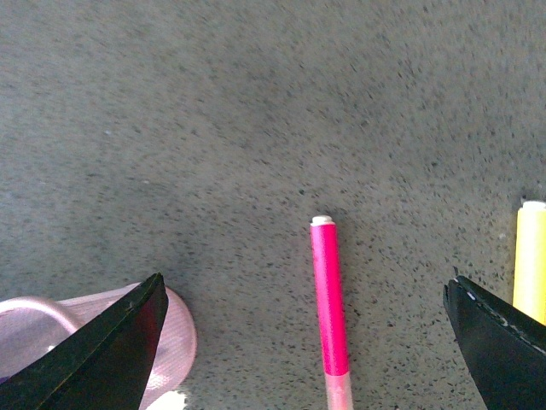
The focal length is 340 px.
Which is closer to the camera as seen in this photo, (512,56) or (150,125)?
(512,56)

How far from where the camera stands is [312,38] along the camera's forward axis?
0.805ft

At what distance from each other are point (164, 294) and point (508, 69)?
0.776 feet

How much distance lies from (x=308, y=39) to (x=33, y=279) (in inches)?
11.81

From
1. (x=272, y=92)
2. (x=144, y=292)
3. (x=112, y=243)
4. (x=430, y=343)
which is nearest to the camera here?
(x=144, y=292)

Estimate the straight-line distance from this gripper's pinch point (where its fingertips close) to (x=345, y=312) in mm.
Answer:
133

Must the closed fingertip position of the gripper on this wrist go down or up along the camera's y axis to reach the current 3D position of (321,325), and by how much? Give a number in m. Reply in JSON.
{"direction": "down", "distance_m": 0.050}

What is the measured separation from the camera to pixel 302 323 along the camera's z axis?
22.5 centimetres

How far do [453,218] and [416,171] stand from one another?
0.120 feet

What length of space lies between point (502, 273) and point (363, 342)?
92 mm

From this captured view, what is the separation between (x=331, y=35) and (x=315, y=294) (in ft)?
0.597

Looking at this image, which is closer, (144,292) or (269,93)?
(144,292)

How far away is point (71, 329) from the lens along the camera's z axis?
160 millimetres

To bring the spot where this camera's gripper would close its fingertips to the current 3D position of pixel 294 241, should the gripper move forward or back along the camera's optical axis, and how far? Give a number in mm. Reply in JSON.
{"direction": "forward", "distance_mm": 132}

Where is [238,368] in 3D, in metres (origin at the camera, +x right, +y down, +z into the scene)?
(-0.024, 0.110, 0.234)

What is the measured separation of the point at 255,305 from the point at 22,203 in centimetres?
23.5

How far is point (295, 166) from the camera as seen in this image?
23.8 cm

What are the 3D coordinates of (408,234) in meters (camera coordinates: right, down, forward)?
(0.085, 0.016, 0.213)

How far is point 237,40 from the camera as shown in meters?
0.262

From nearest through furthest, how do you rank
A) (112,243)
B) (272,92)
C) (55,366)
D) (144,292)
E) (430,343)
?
1. (55,366)
2. (144,292)
3. (430,343)
4. (272,92)
5. (112,243)

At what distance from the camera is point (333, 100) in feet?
0.775

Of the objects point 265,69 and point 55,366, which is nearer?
point 55,366

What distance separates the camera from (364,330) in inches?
8.43

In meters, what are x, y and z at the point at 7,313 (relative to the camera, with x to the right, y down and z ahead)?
(-0.140, 0.055, 0.177)

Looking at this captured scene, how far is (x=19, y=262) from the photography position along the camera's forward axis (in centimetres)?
29.7

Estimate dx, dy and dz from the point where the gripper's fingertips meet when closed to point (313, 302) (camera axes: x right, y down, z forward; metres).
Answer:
(0.019, 0.039, 0.124)

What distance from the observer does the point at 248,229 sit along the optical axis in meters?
0.242
